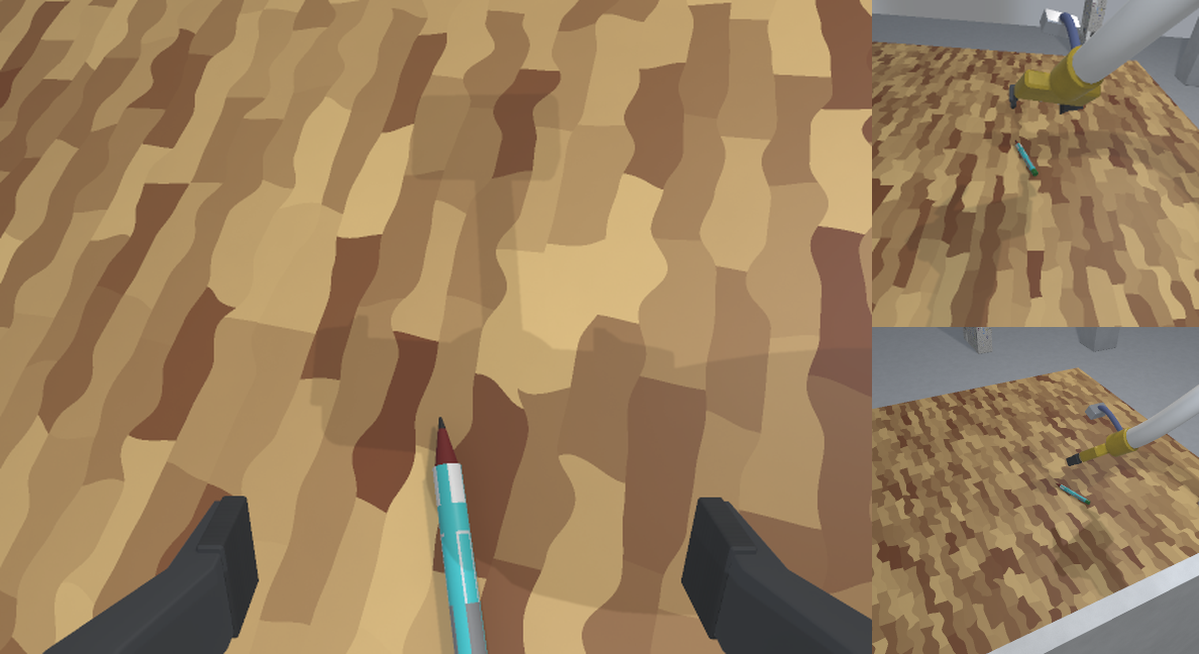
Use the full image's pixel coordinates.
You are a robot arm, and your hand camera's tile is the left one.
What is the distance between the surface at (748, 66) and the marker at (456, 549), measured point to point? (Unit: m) around 0.293 meters
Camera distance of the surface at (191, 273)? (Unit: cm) around 33.1 centimeters
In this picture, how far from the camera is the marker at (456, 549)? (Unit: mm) around 233 millimeters
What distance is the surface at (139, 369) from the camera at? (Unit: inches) around 12.2 inches
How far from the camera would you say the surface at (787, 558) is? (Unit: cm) around 22.1 centimeters
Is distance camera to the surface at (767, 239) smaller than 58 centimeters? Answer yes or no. yes
